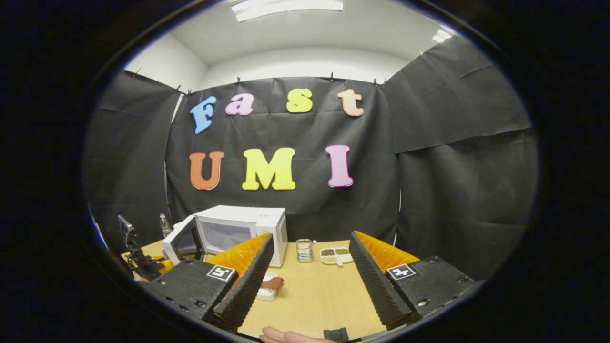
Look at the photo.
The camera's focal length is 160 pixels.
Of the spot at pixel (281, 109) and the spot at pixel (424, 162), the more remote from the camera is the spot at pixel (281, 109).
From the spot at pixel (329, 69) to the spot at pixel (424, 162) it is 48.9 inches.
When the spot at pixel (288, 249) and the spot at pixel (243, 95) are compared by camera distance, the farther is the spot at pixel (243, 95).
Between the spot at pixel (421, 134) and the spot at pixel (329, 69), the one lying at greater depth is the spot at pixel (329, 69).
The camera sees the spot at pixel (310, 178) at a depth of 38.1 inches.
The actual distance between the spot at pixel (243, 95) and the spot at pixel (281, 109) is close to 13.7 inches.
